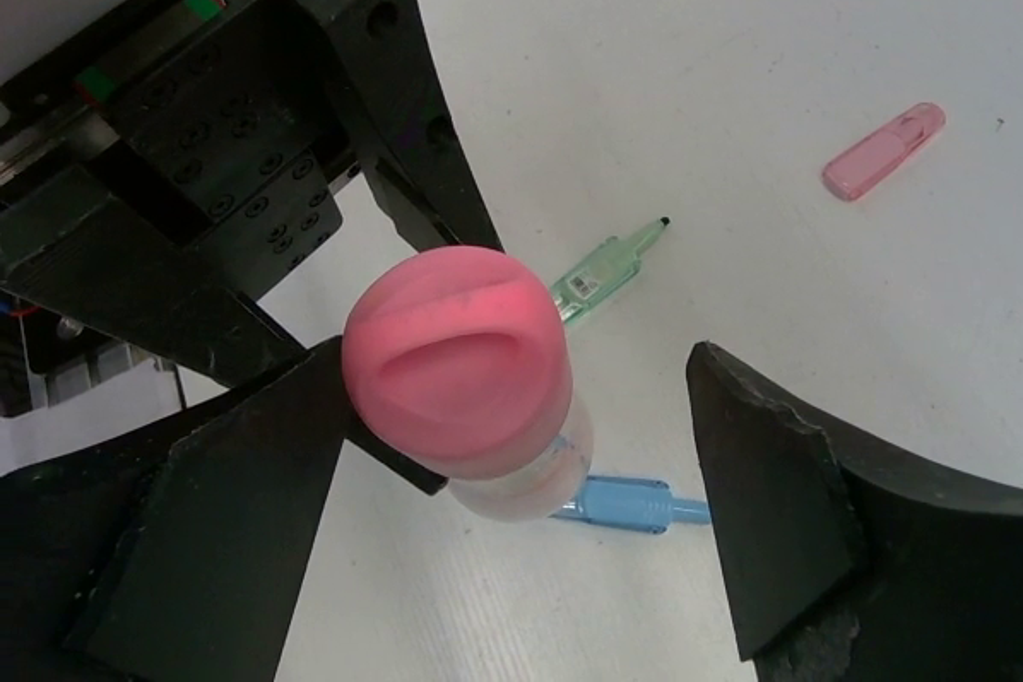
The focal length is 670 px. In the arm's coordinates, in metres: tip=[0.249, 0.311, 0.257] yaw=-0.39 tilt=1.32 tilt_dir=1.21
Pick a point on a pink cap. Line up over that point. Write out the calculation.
Pink cap: pixel (461, 375)
Spot straight below the gripper: (519, 356)
Gap right in the image ≈ -0.005 m
Gap up in the image ≈ -0.013 m
Image right, in the arm's axes = (cos(yaw), sin(yaw)) = (cos(-0.39), sin(-0.39)) = (0.925, -0.380)
Image up, in the arm's axes = (-sin(yaw), cos(yaw)) = (0.380, 0.925)
Move = gap right · image right + gap up · image up = -0.005 · (0.925, -0.380) + (-0.013) · (0.380, 0.925) = (-0.010, -0.010) m
Target = tip + move = (0.249, 0.311) + (-0.010, -0.010) = (0.239, 0.301) m
Length of the move = √((-0.010)² + (-0.010)²) = 0.014 m
Lined up already (within 0.02 m)? 0.014 < 0.02, so yes
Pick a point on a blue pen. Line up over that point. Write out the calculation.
Blue pen: pixel (633, 505)
Spot straight below the gripper: (519, 356)
Gap right in the image ≈ 0.023 m
Gap up in the image ≈ -0.008 m
Image right, in the arm's axes = (cos(yaw), sin(yaw)) = (cos(-0.39), sin(-0.39)) = (0.925, -0.380)
Image up, in the arm's axes = (-sin(yaw), cos(yaw)) = (0.380, 0.925)
Move = gap right · image right + gap up · image up = 0.023 · (0.925, -0.380) + (-0.008) · (0.380, 0.925) = (0.018, -0.016) m
Target = tip + move = (0.249, 0.311) + (0.018, -0.016) = (0.267, 0.295) m
Length of the move = √(0.018² + (-0.016)²) = 0.024 m
Lined up already (within 0.02 m)? 0.024 ≥ 0.02, so no
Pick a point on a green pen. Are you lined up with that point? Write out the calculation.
Green pen: pixel (599, 272)
Spot straight below the gripper: (519, 356)
Gap right in the image ≈ 0.009 m
Gap up in the image ≈ 0.123 m
Image right, in the arm's axes = (cos(yaw), sin(yaw)) = (cos(-0.39), sin(-0.39)) = (0.925, -0.380)
Image up, in the arm's axes = (-sin(yaw), cos(yaw)) = (0.380, 0.925)
Move = gap right · image right + gap up · image up = 0.009 · (0.925, -0.380) + 0.123 · (0.380, 0.925) = (0.055, 0.110) m
Target = tip + move = (0.249, 0.311) + (0.055, 0.110) = (0.304, 0.421) m
Length of the move = √(0.055² + 0.110²) = 0.123 m
Lined up (within 0.02 m)? 0.123 ≥ 0.02, so no
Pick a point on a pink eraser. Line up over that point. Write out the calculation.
Pink eraser: pixel (881, 151)
Spot straight below the gripper: (519, 356)
Gap right in the image ≈ 0.181 m
Gap up in the image ≈ 0.191 m
Image right, in the arm's axes = (cos(yaw), sin(yaw)) = (cos(-0.39), sin(-0.39)) = (0.925, -0.380)
Image up, in the arm's axes = (-sin(yaw), cos(yaw)) = (0.380, 0.925)
Move = gap right · image right + gap up · image up = 0.181 · (0.925, -0.380) + 0.191 · (0.380, 0.925) = (0.240, 0.108) m
Target = tip + move = (0.249, 0.311) + (0.240, 0.108) = (0.489, 0.419) m
Length of the move = √(0.240² + 0.108²) = 0.263 m
Lined up already (within 0.02 m)? 0.263 ≥ 0.02, so no
